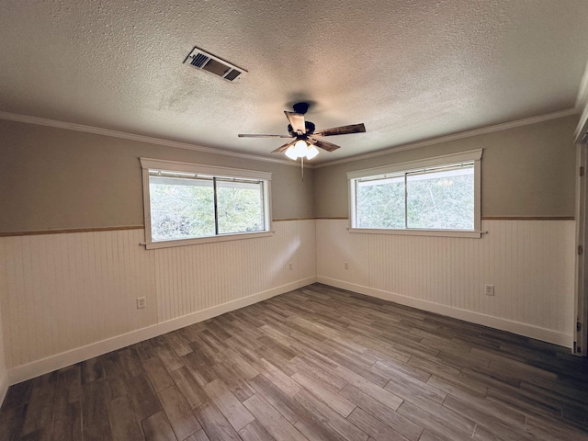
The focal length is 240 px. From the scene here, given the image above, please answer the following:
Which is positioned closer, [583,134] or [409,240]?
[583,134]

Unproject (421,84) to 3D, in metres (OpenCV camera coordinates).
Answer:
(0.97, -1.04, 1.83)

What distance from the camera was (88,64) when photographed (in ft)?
4.89

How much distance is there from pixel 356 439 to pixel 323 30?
2415mm

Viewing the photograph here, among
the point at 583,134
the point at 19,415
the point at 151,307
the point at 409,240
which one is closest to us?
the point at 19,415

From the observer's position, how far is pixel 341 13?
3.82ft

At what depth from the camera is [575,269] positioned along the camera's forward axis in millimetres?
2334

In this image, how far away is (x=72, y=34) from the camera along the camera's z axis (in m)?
1.24

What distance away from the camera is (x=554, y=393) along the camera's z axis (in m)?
1.84

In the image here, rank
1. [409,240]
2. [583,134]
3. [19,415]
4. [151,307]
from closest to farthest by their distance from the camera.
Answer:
[19,415], [583,134], [151,307], [409,240]

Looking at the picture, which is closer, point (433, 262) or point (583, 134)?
point (583, 134)

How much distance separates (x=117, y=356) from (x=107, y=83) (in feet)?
8.55

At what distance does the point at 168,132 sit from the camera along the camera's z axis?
2.76 metres

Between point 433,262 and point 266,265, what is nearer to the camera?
point 433,262

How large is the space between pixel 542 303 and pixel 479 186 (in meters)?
1.43

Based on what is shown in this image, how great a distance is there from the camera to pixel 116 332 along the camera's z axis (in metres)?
2.67

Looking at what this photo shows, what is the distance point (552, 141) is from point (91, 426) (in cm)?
474

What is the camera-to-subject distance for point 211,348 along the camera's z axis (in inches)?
103

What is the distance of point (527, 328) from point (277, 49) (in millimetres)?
3699

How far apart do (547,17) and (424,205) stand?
2512 millimetres

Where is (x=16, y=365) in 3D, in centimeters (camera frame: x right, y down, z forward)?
(-250, 130, 215)

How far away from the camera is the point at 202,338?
2.83 meters

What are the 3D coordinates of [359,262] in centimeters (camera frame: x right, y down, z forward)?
(116, 74, 421)
